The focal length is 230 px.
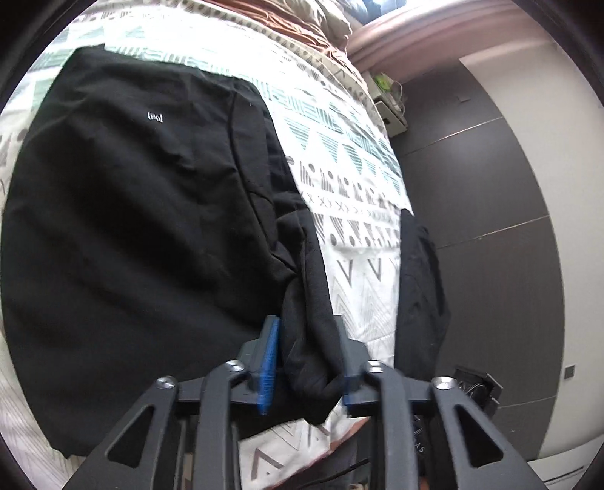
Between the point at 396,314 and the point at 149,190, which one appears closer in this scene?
the point at 149,190

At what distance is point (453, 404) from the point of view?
5.0 cm

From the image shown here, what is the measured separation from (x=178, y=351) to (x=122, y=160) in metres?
0.106

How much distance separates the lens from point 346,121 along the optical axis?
1.591 ft

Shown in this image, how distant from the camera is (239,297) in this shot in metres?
0.127

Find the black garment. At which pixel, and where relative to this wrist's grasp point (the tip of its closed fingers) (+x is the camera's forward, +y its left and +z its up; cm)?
(124, 233), offset (-3.6, 9.3, 4.9)

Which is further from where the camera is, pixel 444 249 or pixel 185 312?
pixel 444 249

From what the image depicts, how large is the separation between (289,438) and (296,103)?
1.701ft

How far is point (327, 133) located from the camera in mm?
406

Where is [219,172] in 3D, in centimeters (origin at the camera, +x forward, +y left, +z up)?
(12.4, 5.0, 5.3)

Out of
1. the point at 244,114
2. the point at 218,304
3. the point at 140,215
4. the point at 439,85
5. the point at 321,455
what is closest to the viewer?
the point at 140,215

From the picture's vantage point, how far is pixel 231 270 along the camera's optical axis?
0.125 metres

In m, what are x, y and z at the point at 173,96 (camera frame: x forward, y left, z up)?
(0.109, 0.088, 0.112)

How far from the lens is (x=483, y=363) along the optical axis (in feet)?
3.400

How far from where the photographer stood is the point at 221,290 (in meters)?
0.124

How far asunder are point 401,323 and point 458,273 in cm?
112.2

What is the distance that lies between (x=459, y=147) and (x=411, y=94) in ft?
1.903

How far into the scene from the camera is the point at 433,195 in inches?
51.09

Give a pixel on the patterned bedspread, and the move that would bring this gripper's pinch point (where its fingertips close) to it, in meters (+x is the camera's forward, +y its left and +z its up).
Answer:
[362, 287], offset (0.215, -0.091, -0.005)
